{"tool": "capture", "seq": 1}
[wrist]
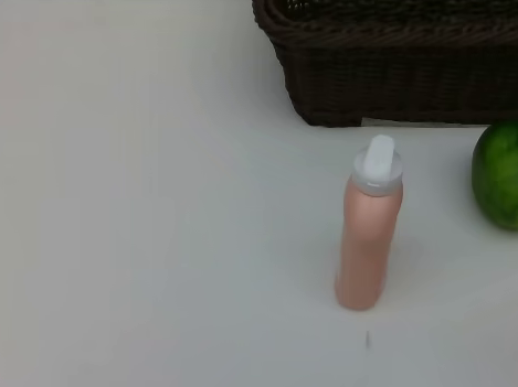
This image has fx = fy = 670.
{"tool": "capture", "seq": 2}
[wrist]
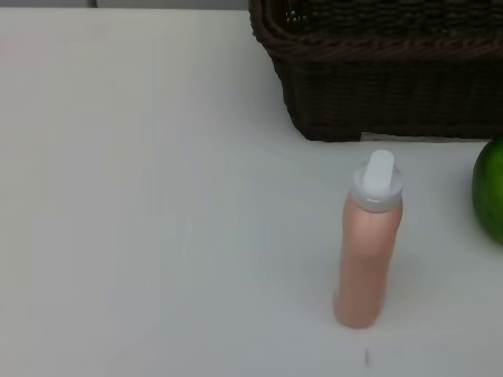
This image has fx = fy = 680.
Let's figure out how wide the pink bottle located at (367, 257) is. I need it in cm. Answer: About 2.9 cm
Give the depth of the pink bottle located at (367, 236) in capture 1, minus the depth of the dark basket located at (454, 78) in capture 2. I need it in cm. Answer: -10.9 cm
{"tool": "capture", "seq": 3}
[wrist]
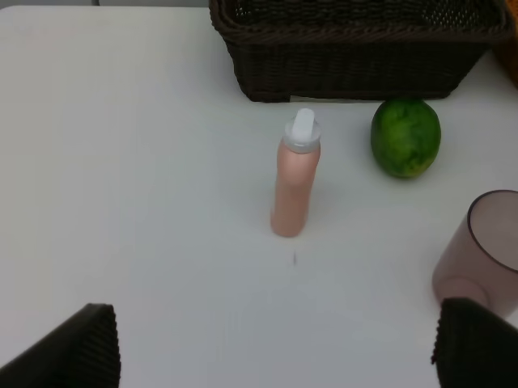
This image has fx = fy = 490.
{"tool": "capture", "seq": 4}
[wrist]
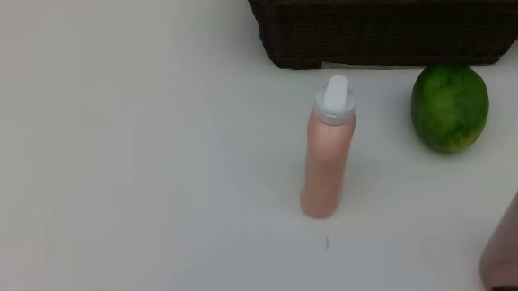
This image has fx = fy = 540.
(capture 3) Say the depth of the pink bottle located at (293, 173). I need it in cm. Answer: About 36.4 cm
